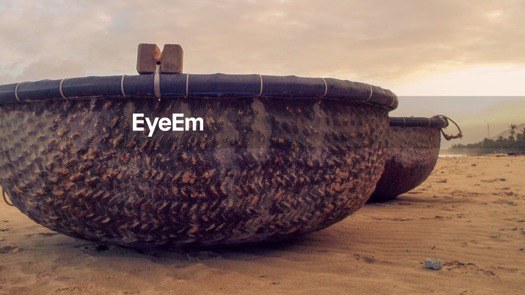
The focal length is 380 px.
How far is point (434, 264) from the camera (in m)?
1.747
